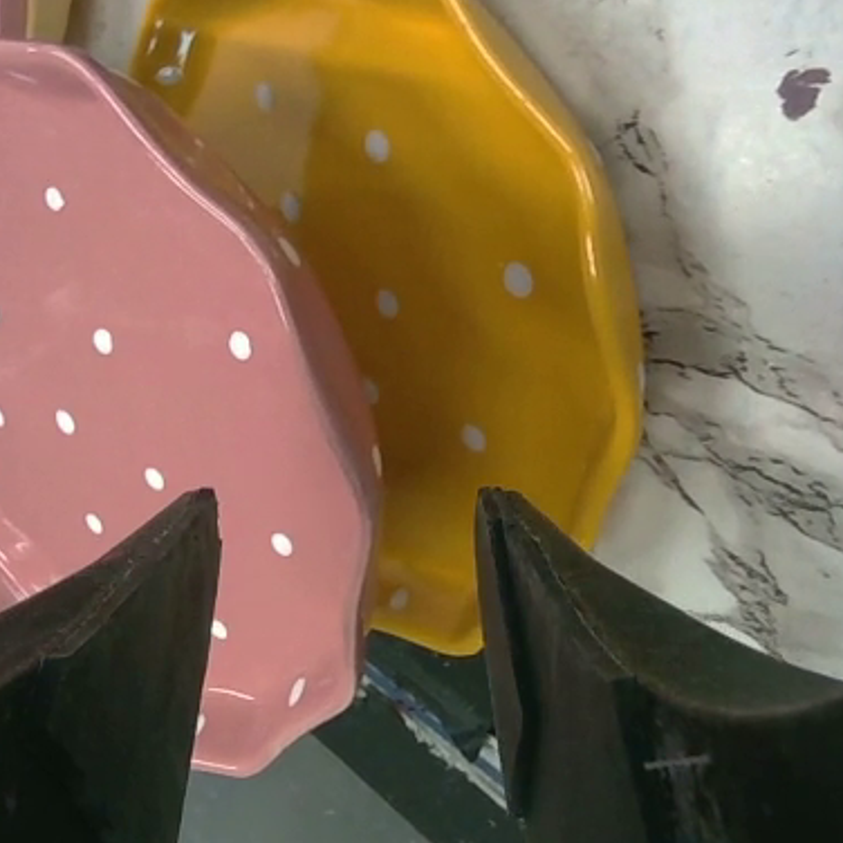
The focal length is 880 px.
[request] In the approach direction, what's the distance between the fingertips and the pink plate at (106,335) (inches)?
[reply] 2.4 inches
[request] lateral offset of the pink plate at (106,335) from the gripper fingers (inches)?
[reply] left by 2.3 inches
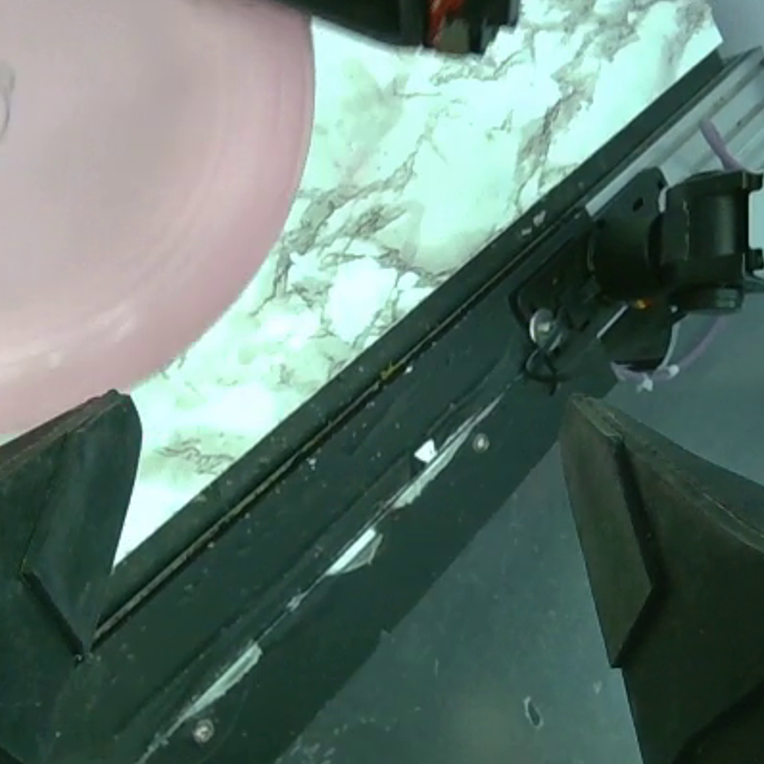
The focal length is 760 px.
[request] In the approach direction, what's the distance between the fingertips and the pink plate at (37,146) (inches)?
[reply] 3.7 inches
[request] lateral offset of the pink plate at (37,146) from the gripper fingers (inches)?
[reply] left by 3.6 inches
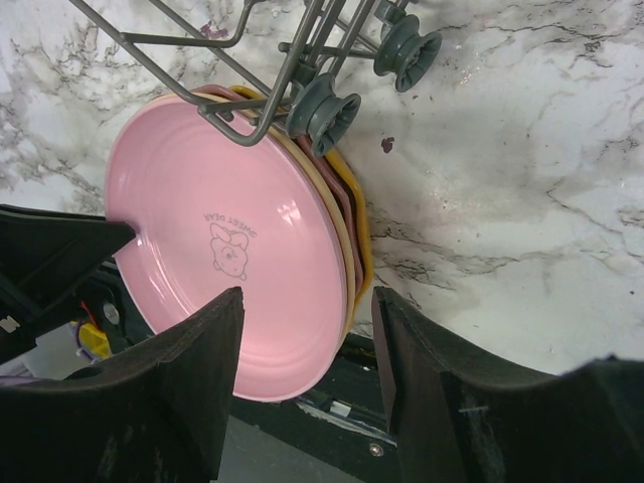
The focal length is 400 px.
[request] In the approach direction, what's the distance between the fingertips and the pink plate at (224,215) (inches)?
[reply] 3.9 inches
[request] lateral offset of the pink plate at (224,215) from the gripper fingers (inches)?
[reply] left by 2.3 inches
